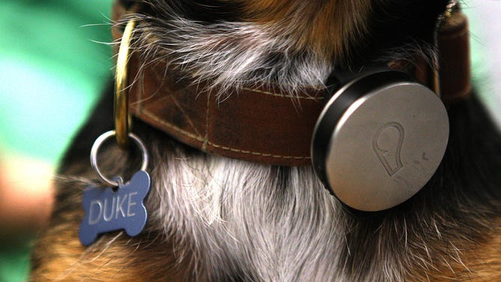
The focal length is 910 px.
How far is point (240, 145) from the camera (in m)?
0.283
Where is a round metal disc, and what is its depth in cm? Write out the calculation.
Pixel: (386, 146)
Endpoints: (341, 200), (433, 92)
Size in the image = sqrt((433 - 341)**2 + (200 - 92)**2) = 142 px
Actual size ~ 4.1 cm
Distance = focal length * actual size / size in the image = 910 * 4.1 / 142 = 26.3 cm
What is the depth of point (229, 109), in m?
0.282
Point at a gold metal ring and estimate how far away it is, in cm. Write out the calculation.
Pixel: (123, 87)
Endpoints: (120, 147), (130, 19)
Size in the image = sqrt((130 - 120)**2 + (147 - 19)**2) = 128 px
Actual size ~ 4.0 cm
Distance = focal length * actual size / size in the image = 910 * 4.0 / 128 = 28.4 cm
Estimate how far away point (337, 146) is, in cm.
25.7
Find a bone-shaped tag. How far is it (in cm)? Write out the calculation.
Pixel: (115, 208)
Endpoints: (78, 234), (149, 187)
Size in the image = sqrt((149 - 78)**2 + (234 - 187)**2) = 85 px
Actual size ~ 2.7 cm
Distance = focal length * actual size / size in the image = 910 * 2.7 / 85 = 28.9 cm
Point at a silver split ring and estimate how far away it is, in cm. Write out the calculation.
Pixel: (97, 149)
Endpoints: (91, 163), (145, 146)
Size in the image = sqrt((145 - 91)**2 + (163 - 146)**2) = 57 px
Actual size ~ 1.8 cm
Distance = focal length * actual size / size in the image = 910 * 1.8 / 57 = 28.7 cm
